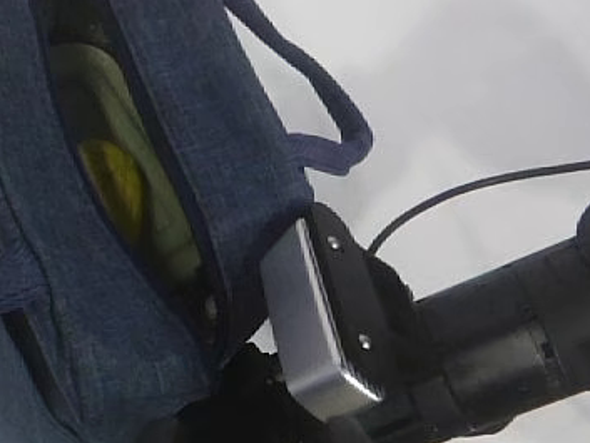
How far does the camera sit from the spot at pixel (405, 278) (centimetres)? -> 54.2 centimetres
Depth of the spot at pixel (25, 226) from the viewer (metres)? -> 0.254 metres
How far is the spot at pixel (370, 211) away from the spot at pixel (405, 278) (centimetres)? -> 5.1 centimetres
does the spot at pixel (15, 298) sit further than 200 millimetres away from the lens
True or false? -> true
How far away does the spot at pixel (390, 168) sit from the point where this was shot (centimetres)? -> 57.8 centimetres
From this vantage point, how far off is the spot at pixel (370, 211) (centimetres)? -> 55.5 centimetres
